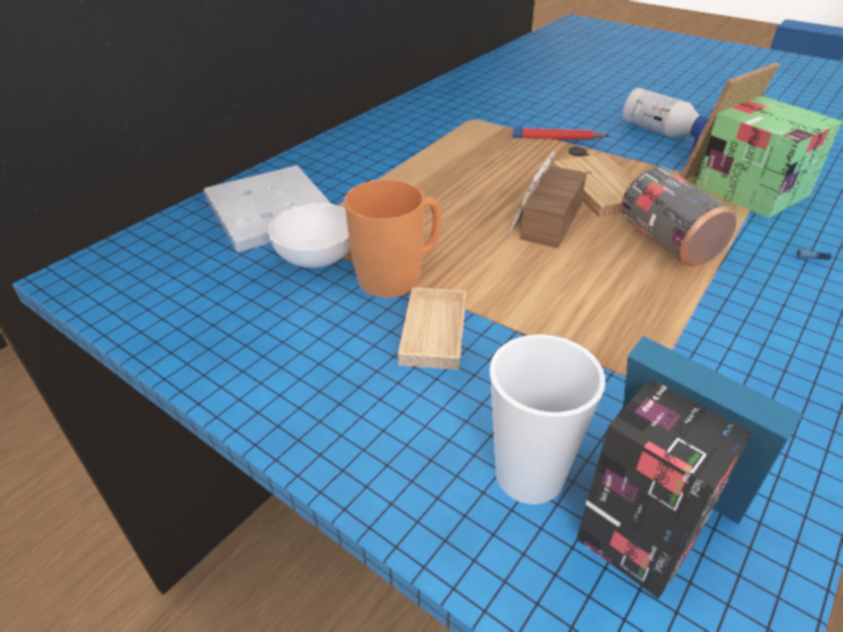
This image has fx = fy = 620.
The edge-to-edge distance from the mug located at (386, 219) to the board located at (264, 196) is 9.9 cm.
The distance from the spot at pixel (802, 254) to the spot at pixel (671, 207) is 16.7 cm.
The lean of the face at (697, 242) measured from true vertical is 0°.
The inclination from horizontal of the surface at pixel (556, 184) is 0°.
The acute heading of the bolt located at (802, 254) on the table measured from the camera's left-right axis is 12°.
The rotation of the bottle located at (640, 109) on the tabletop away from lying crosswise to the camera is 48°.
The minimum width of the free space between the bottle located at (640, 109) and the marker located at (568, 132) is 6.1 cm.
